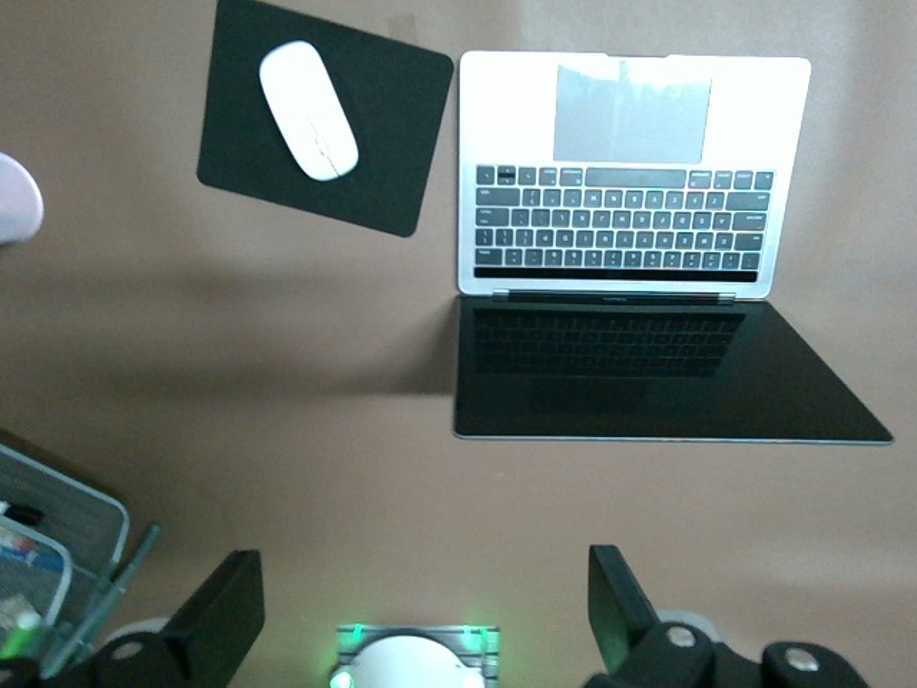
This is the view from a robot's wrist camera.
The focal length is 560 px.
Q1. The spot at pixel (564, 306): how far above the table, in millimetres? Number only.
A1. 16

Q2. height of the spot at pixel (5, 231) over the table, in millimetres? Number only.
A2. 33

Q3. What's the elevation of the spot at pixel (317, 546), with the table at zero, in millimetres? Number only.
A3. 0

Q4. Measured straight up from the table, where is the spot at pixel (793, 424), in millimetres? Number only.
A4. 188

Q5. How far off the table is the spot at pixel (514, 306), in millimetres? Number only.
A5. 18

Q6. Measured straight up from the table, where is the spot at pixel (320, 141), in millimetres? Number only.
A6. 19

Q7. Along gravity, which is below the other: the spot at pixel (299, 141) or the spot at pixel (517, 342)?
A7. spot at pixel (299, 141)

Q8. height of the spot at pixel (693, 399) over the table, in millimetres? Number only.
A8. 155

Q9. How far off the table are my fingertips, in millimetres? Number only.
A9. 397

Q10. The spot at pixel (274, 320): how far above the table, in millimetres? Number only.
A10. 0

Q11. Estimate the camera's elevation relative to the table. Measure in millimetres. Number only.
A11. 535

